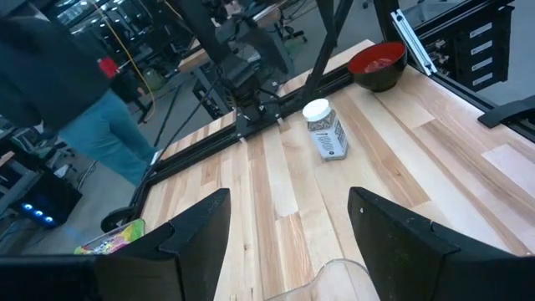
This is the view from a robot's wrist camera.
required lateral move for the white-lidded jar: right
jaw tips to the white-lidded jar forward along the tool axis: 338 mm
